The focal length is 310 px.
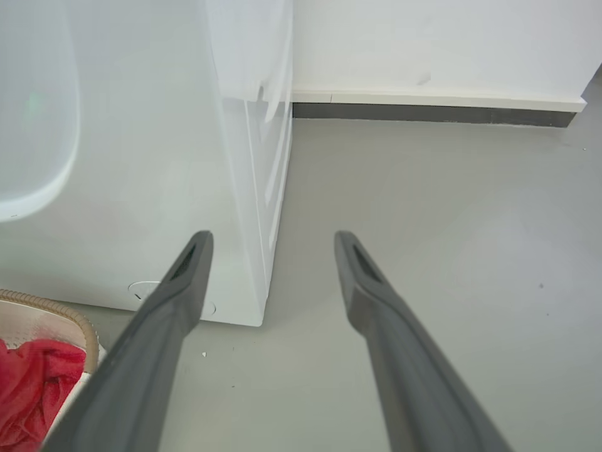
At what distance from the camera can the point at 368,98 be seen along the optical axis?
78.1 centimetres

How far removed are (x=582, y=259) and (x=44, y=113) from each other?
2.526 ft

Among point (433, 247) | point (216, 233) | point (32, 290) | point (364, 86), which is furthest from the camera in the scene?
point (364, 86)

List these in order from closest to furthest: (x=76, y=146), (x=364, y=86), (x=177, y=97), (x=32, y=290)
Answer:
(x=177, y=97) → (x=76, y=146) → (x=32, y=290) → (x=364, y=86)

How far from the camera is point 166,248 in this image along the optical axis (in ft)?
0.957

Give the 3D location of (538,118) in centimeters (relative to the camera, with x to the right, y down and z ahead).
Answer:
(57.8, -26.1, 78.5)

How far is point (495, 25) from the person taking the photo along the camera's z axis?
2.098ft

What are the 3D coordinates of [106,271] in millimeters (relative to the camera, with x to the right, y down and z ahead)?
(-229, 54, 340)

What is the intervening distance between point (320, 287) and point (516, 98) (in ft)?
2.158

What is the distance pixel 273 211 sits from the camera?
1.550 feet

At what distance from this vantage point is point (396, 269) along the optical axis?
0.540m

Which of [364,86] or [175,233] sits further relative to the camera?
[364,86]

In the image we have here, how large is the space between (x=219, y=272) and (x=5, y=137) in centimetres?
22.1

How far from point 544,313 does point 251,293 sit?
45.3cm

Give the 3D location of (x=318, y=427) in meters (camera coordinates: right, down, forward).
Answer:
(0.022, 0.252, 0.386)

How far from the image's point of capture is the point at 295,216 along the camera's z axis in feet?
2.010

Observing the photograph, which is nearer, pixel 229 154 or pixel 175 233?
pixel 229 154

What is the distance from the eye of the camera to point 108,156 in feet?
0.671

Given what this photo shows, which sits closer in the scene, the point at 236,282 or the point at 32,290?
the point at 236,282

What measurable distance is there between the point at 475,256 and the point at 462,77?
0.431 meters

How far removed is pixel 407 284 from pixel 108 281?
44.4 cm

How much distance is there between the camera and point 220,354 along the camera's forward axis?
437mm

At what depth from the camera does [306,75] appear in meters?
0.758
